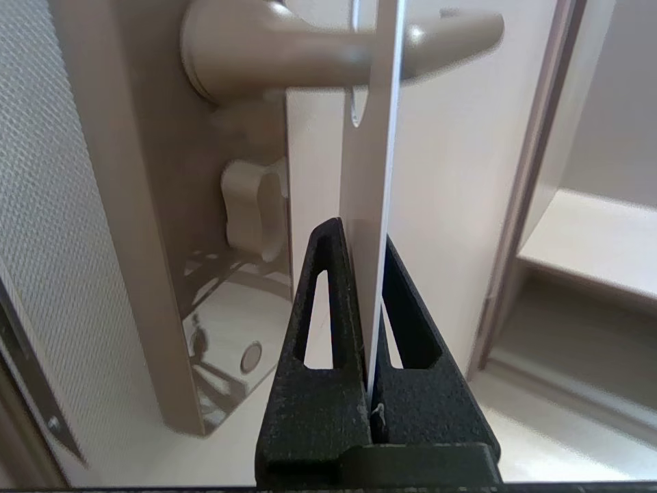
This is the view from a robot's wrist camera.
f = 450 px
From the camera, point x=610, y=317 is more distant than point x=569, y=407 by 8.4 inches.
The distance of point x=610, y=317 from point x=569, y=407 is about 14.7 inches.
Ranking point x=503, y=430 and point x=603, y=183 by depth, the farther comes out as point x=603, y=183.
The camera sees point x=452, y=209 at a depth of 25.7 inches.
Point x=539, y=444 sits 42.5 inches from the camera.
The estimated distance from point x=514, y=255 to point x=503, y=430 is 17.1 inches.
